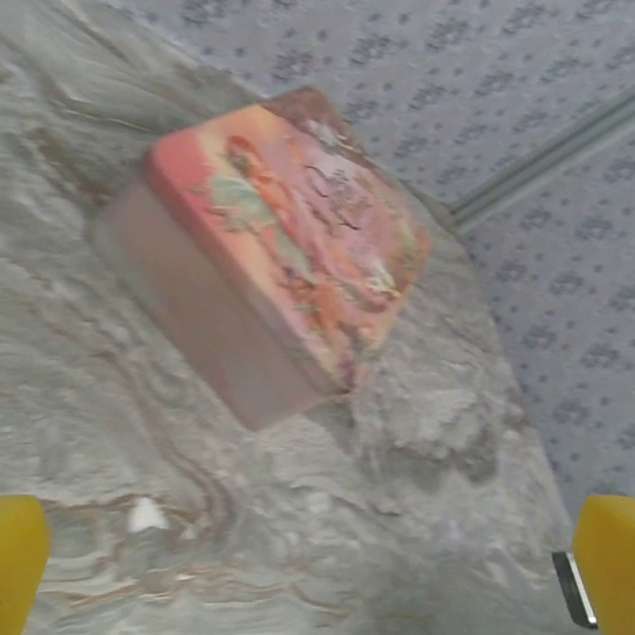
1. Measure the sideways offset of the pink box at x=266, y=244 from the jaws.
A: left 2cm
B: right 2cm
A
2. I want to know how far the pink box is from the camera.
A: 21cm
B: 44cm
C: 63cm
D: 31cm
D
